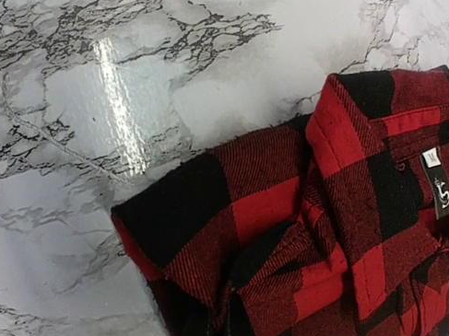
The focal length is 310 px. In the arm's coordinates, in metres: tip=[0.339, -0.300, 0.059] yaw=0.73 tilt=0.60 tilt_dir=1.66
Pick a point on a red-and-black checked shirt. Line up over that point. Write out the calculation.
Red-and-black checked shirt: at (296, 243)
Where the gripper would land: (179, 263)
Offset right in the picture ≈ 0.032 m
Offset up in the picture ≈ 0.017 m
Picture right, in the arm's axes = (cos(yaw), sin(yaw)) = (cos(0.73), sin(0.73)) = (0.745, 0.667)
Picture up, in the arm's axes = (-sin(yaw), cos(yaw)) = (-0.667, 0.745)
Move = offset right · picture right + offset up · picture up = 0.032 · (0.745, 0.667) + 0.017 · (-0.667, 0.745) = (0.013, 0.034) m
Target = tip + move = (0.339, -0.300) + (0.013, 0.034) = (0.352, -0.266) m
Length of the move = √(0.013² + 0.034²) = 0.036 m
Lined up to begin with (within 0.02 m)? 0.036 ≥ 0.02, so no
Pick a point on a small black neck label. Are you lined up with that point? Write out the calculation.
Small black neck label: at (445, 206)
Where the gripper would land: (179, 263)
Offset right in the picture ≈ 0.127 m
Offset up in the picture ≈ 0.021 m
Picture right, in the arm's axes = (cos(yaw), sin(yaw)) = (cos(0.73), sin(0.73)) = (0.745, 0.667)
Picture up, in the arm's axes = (-sin(yaw), cos(yaw)) = (-0.667, 0.745)
Move = offset right · picture right + offset up · picture up = 0.127 · (0.745, 0.667) + 0.021 · (-0.667, 0.745) = (0.081, 0.100) m
Target = tip + move = (0.339, -0.300) + (0.081, 0.100) = (0.420, -0.200) m
Length of the move = √(0.081² + 0.100²) = 0.129 m
Lined up (within 0.02 m)? 0.129 ≥ 0.02, so no
